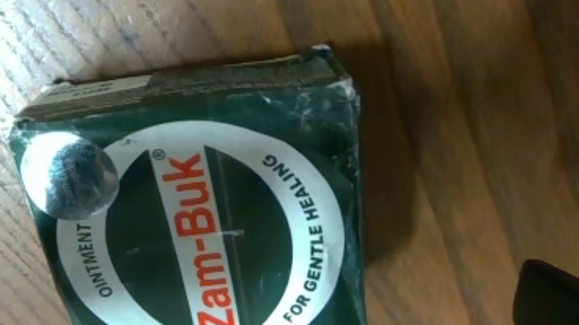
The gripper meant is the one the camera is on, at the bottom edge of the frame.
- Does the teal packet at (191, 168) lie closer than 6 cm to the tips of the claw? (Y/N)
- Y
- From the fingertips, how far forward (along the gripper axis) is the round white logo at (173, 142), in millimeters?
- 10 mm or so.
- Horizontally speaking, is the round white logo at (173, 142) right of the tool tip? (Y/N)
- N
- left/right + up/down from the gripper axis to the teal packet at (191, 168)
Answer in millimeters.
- Shift 8 mm to the left and 27 mm up.
